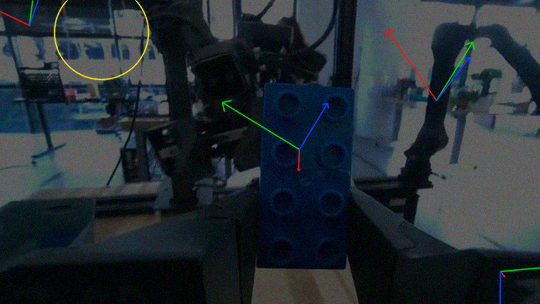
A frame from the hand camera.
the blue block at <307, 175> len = 6 centimeters
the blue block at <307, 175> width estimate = 3 centimeters
